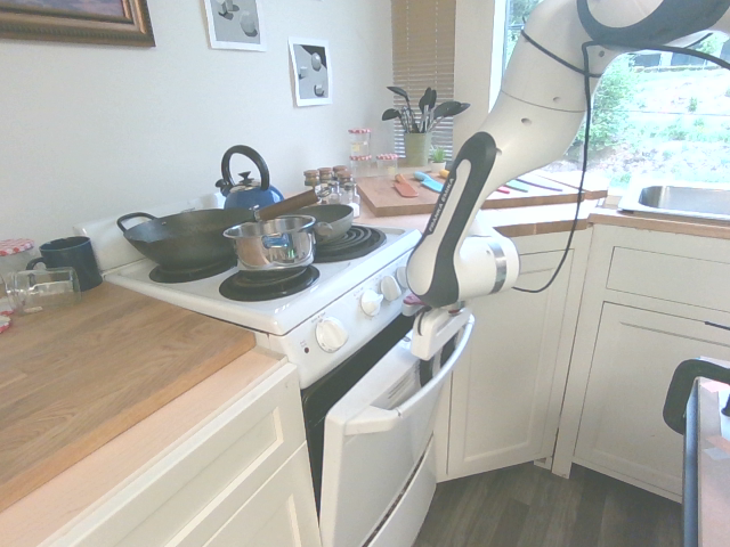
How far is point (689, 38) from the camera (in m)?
0.451
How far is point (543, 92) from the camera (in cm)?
52.1
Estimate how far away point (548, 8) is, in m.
0.498
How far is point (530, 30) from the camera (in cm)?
51.7
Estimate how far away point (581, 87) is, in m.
0.516
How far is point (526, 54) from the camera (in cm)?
52.1
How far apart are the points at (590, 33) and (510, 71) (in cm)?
9.0
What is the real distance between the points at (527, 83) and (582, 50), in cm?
6.2
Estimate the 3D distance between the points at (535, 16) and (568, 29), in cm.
4.6
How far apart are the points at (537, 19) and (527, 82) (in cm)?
6.6
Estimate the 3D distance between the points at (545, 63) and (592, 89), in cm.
7.0
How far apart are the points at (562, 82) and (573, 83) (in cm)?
1.2
